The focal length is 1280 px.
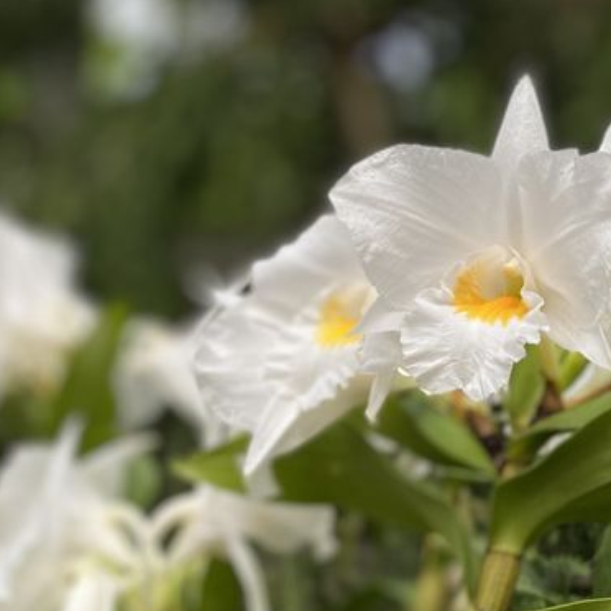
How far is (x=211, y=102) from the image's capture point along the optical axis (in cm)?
197

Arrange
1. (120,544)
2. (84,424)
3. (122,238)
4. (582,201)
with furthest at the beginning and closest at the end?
(122,238) → (84,424) → (120,544) → (582,201)

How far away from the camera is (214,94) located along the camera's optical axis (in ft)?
6.47

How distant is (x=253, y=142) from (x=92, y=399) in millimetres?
1340

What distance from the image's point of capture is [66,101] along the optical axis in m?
2.31

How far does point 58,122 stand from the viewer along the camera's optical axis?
2.20m

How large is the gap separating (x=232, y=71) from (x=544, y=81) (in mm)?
501

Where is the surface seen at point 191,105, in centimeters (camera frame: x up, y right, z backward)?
(30, -17, -195)

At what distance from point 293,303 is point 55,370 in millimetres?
422

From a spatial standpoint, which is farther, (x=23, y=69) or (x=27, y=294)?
(x=23, y=69)

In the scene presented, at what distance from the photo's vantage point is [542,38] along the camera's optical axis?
6.72 feet

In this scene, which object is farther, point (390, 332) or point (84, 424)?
point (84, 424)

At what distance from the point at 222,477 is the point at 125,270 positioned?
1449 millimetres

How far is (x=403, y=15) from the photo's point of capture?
2.24 meters

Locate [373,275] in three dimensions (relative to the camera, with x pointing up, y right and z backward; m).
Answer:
(0.01, 0.02, -0.32)

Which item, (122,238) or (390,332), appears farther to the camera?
(122,238)

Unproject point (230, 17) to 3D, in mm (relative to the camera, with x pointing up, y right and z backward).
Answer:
(549, -142, -2434)

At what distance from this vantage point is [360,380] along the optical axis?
373mm

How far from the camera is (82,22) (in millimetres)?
2322

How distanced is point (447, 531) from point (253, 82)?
1.73 metres

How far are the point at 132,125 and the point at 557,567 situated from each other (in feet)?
5.45

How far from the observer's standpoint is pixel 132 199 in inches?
74.2

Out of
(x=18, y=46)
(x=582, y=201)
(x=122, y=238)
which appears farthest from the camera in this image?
(x=18, y=46)
